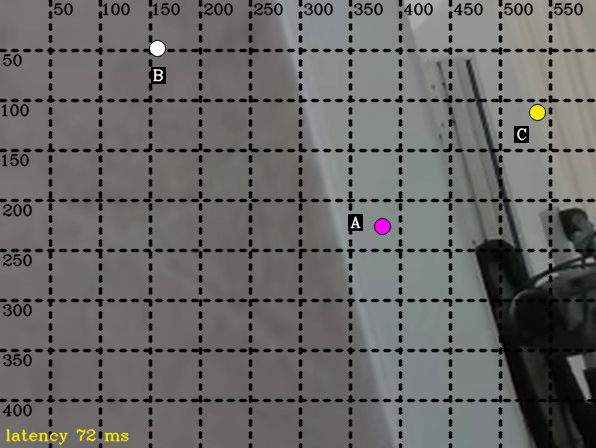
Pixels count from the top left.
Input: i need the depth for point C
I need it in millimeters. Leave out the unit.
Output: 2758
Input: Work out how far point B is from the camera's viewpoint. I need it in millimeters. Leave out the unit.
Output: 559
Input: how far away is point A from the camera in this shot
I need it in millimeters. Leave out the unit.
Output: 551
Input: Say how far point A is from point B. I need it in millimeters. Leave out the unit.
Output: 128
